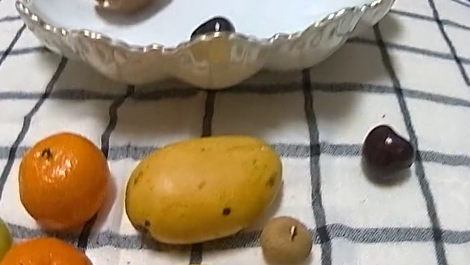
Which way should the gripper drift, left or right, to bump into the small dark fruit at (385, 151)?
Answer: right
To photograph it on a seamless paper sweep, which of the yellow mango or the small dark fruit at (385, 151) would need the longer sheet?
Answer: the yellow mango
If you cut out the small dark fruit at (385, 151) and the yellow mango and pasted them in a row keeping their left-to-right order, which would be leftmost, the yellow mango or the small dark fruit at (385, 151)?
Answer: the yellow mango
